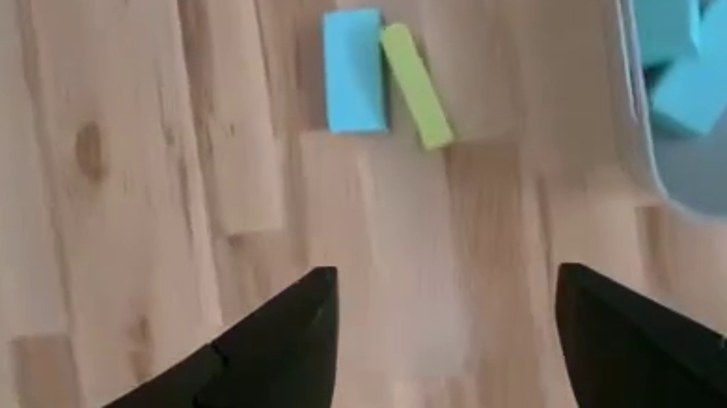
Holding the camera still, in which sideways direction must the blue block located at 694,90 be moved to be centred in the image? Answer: left
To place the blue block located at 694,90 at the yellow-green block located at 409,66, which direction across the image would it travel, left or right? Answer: left
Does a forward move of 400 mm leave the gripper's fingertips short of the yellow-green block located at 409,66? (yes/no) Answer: no
